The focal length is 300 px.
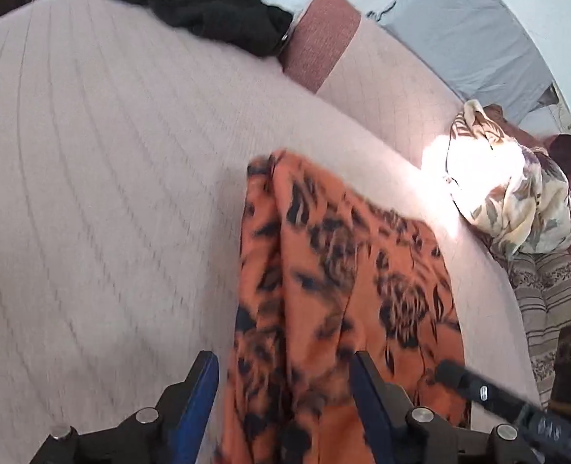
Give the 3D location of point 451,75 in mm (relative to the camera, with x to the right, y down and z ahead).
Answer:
(463, -467, 685)

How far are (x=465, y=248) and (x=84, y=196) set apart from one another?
25.46 inches

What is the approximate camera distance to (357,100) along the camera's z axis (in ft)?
2.023

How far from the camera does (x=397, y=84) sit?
604mm

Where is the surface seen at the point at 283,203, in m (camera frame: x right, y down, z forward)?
(-0.001, -0.019, 0.198)

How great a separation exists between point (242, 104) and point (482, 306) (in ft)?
1.626

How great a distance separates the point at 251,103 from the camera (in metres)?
0.367

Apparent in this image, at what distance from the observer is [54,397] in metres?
0.089

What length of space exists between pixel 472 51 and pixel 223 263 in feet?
3.003

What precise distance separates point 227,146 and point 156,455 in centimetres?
26.0

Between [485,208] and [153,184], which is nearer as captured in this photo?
[153,184]

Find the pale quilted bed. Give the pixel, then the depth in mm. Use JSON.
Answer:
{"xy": [61, 187], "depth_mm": 153}

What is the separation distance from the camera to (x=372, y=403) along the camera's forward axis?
0.080 meters

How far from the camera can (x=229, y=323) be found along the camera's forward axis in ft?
0.546

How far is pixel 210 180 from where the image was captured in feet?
0.765

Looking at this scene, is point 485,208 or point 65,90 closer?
point 65,90

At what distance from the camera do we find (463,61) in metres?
0.656

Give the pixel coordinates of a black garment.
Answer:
(194, 5)

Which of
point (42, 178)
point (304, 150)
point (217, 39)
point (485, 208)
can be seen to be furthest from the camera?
point (485, 208)
